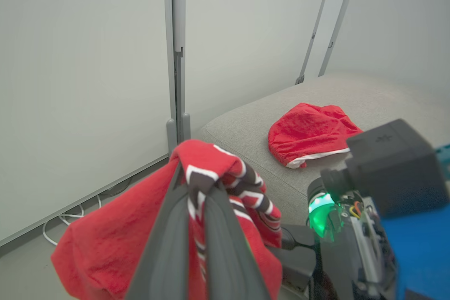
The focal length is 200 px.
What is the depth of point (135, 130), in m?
0.708
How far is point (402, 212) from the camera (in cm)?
8.3
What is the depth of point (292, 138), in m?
0.432
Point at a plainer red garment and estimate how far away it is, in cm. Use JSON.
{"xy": [309, 133], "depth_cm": 41.4}
